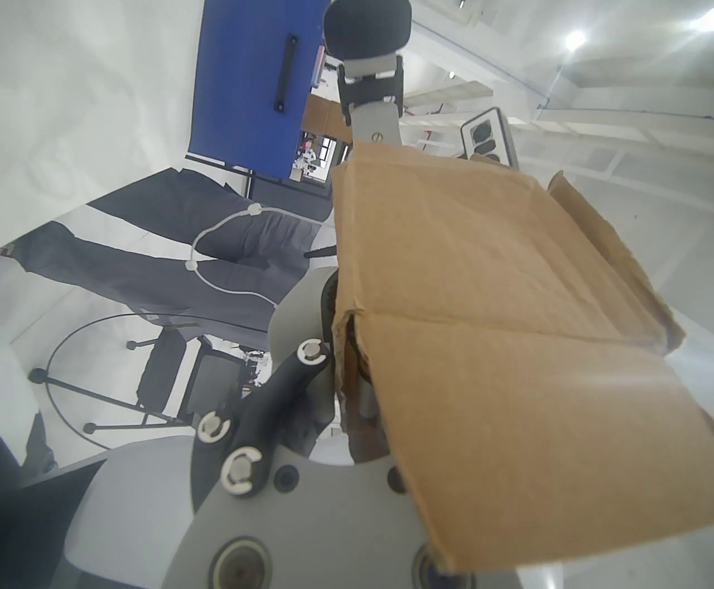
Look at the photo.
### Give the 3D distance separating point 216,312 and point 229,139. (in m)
approx. 0.416 m

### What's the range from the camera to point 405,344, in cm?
approx. 7.1 cm

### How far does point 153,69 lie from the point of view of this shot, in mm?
approx. 309 mm

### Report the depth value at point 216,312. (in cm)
approx. 70.4 cm

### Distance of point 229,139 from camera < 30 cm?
no

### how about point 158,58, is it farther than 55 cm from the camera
no

